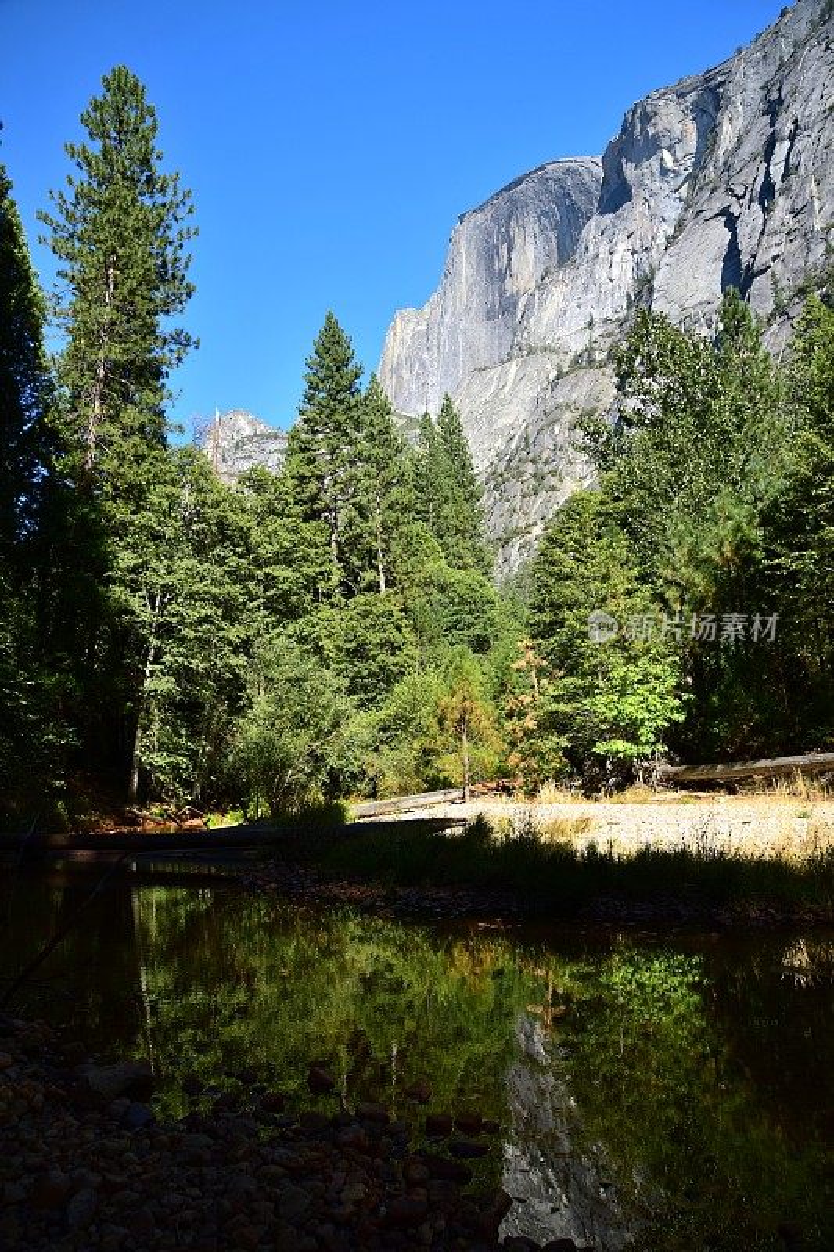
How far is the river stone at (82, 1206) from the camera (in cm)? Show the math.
Opposite edges: (90, 1188), (71, 1228)
True span ≈ 15.2 cm
Apparent span = √((90 - 71)² + (1228 - 1188)²) = 44 px
Focal length ≈ 800 px
Distance from the camera = focal length × true span / apparent span = 800 × 15.2 / 44 = 276.4 cm
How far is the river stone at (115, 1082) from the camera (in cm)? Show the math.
Opposite edges: (80, 1082), (153, 1076)
True span ≈ 38.0 cm
Apparent span = √((153 - 80)² + (1082 - 1076)²) = 73 px
Distance from the camera = focal length × true span / apparent span = 800 × 38.0 / 73 = 416.4 cm
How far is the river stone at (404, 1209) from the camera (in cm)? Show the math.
Opposite edges: (386, 1210), (427, 1210)
True span ≈ 15.1 cm
Apparent span = 427 - 386 = 41 px
Distance from the camera = focal length × true span / apparent span = 800 × 15.1 / 41 = 294.6 cm
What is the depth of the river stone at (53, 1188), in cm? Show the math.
Opposite edges: (32, 1188), (70, 1188)
True span ≈ 13.4 cm
Apparent span = 70 - 32 = 38 px
Distance from the camera = focal length × true span / apparent span = 800 × 13.4 / 38 = 282.1 cm
